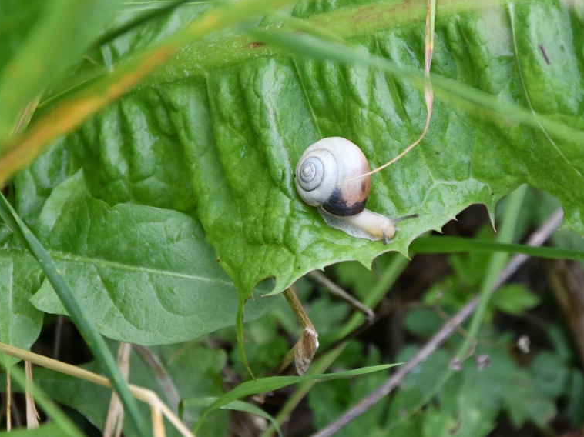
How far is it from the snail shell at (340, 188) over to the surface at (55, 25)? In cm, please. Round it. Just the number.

7

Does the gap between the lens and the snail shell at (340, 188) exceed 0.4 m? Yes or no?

no

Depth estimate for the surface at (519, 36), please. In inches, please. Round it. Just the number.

7

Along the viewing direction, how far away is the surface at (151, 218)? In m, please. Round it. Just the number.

0.19

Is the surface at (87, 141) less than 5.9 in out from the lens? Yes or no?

no

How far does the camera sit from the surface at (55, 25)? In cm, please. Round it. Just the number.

12

